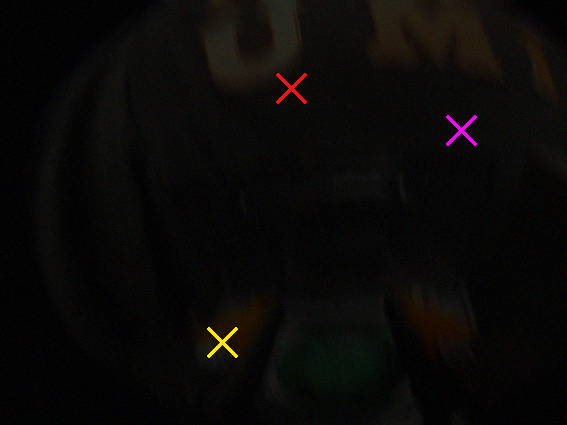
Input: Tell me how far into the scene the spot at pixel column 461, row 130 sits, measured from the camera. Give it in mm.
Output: 337
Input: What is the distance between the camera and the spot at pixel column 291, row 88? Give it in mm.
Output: 429
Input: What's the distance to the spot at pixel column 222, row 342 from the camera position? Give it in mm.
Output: 86
